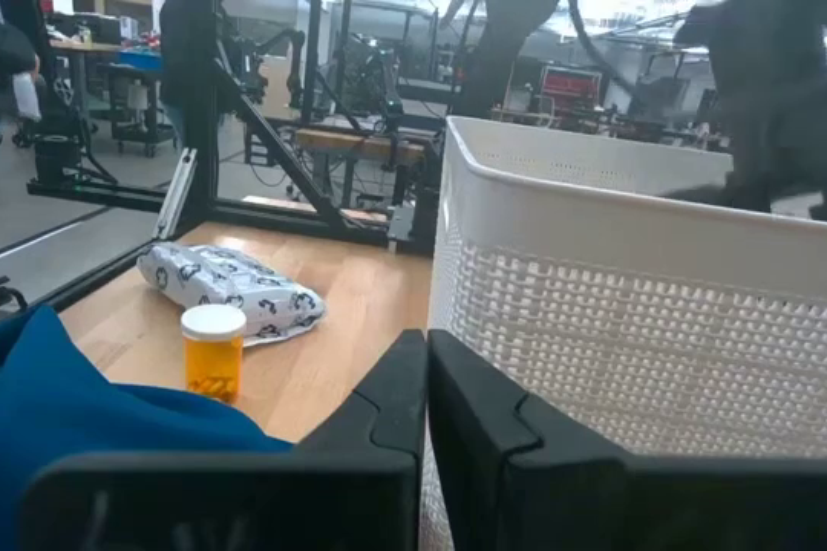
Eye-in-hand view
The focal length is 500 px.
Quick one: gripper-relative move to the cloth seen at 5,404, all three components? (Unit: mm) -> Left by 123 mm, down by 33 mm and forward by 30 mm
